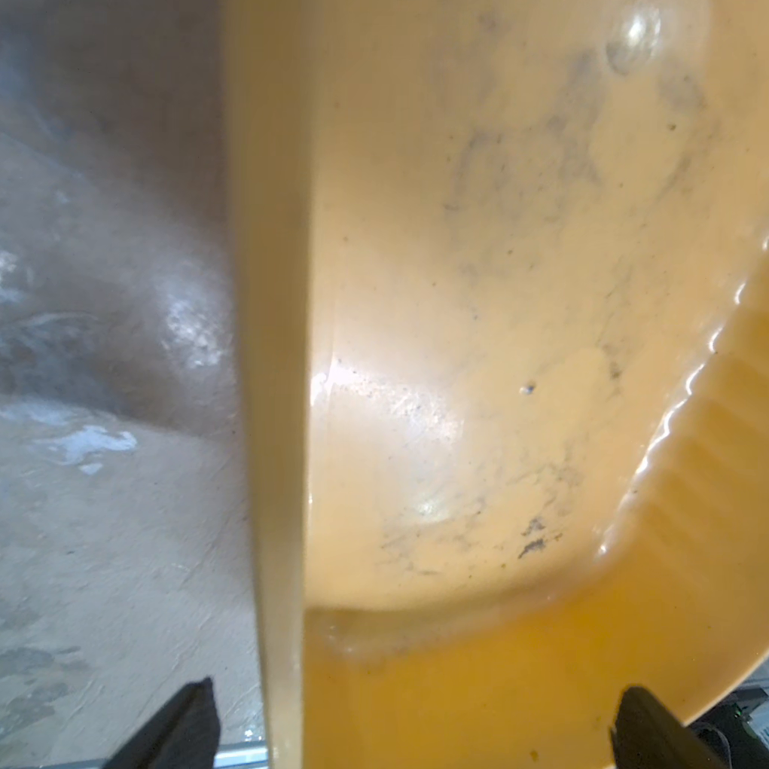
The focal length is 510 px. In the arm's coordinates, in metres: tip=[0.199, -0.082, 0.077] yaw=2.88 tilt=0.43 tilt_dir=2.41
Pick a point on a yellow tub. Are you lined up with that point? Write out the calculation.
Yellow tub: pixel (667, 258)
Where the gripper would land: (343, 485)
Offset right in the image ≈ 0.094 m
Offset up in the image ≈ 0.049 m
Image right, in the arm's axes = (cos(yaw), sin(yaw)) = (cos(2.88), sin(2.88)) = (-0.966, 0.259)
Image up, in the arm's axes = (-sin(yaw), cos(yaw)) = (-0.259, -0.966)
Move = offset right × image right + offset up × image up = 0.094 × (-0.966, 0.259) + 0.049 × (-0.259, -0.966) = (-0.103, -0.023) m
New position = tip + move = (0.199, -0.082) + (-0.103, -0.023) = (0.096, -0.105) m
Distance to move = √((-0.103)² + (-0.023)²) = 0.106 m
Lined up (within 0.02 m)? 0.106 ≥ 0.02, so no
